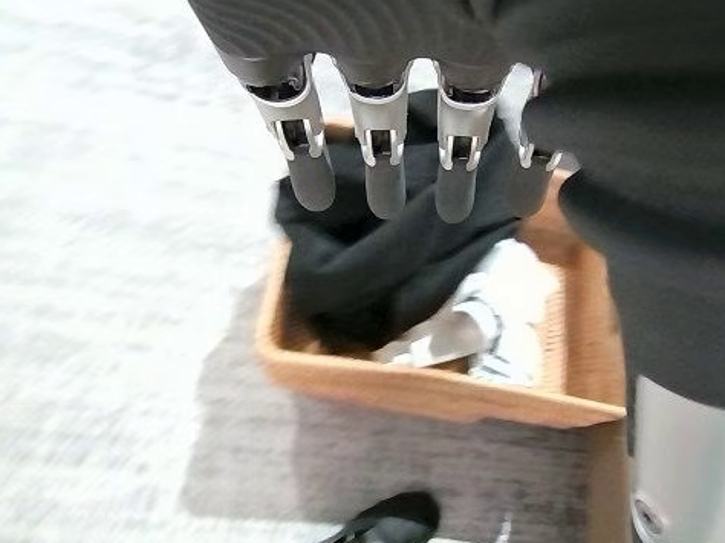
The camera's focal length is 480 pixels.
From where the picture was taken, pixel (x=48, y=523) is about 0.532m away.
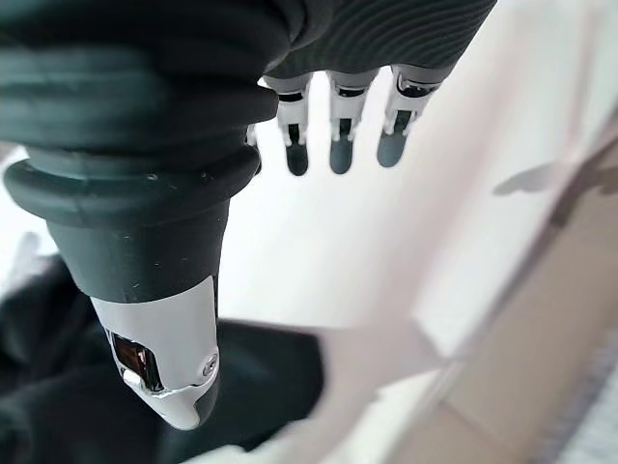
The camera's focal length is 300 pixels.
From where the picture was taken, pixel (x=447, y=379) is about 0.295m away.
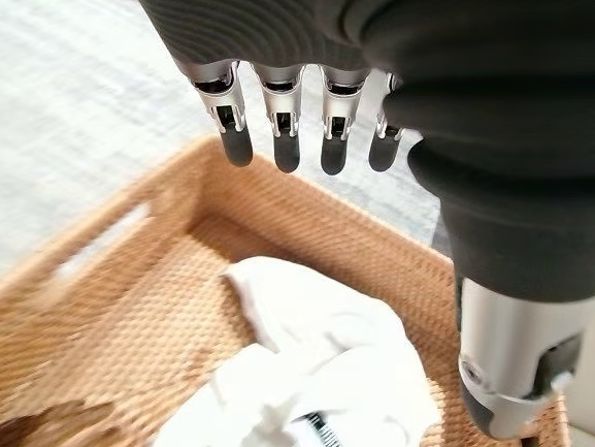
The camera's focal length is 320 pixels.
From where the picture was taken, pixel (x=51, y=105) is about 0.576m away.
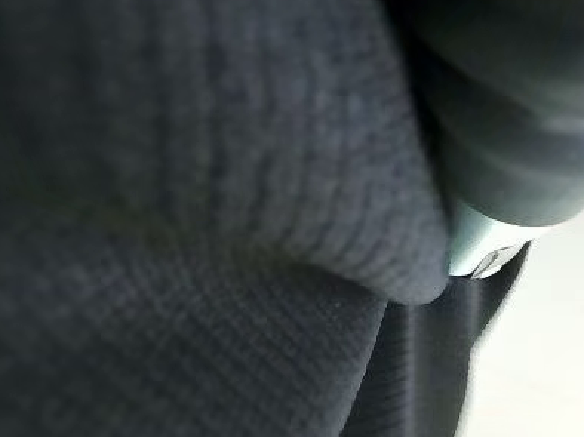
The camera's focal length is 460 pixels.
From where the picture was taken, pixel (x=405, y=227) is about 0.073m away.
